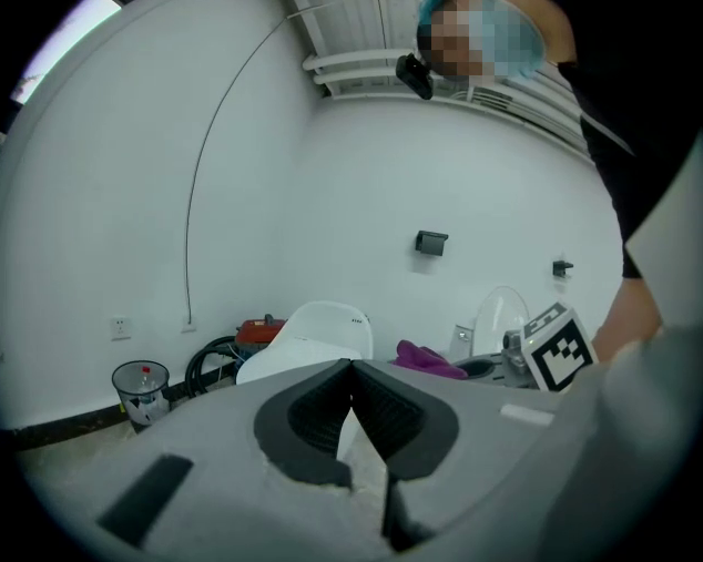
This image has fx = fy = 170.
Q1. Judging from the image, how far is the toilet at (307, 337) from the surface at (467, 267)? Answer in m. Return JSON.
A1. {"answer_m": 1.013}

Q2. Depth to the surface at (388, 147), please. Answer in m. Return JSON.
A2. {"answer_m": 1.081}

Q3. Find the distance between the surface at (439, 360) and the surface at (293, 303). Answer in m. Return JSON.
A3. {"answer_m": 1.119}

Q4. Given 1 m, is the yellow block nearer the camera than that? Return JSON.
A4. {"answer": null}

